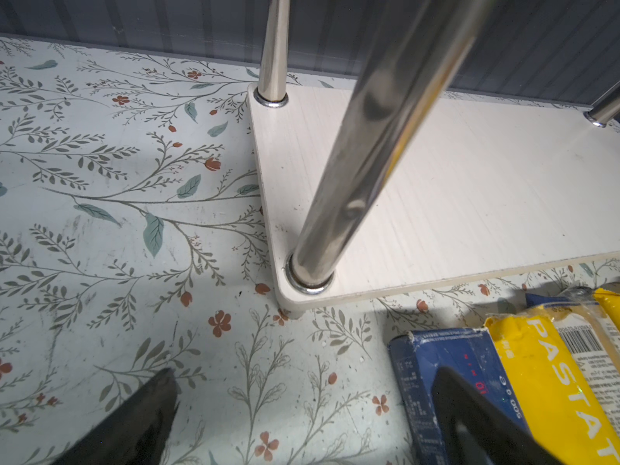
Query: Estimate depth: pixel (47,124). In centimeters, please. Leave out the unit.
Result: 24.4
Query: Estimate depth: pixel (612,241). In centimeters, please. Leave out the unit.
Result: 24.3
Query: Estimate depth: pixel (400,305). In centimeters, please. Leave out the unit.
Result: 23.6
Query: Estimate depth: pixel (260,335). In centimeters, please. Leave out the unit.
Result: 19.5
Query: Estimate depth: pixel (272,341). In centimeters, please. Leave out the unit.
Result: 19.6
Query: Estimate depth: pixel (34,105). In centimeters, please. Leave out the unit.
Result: 25.1
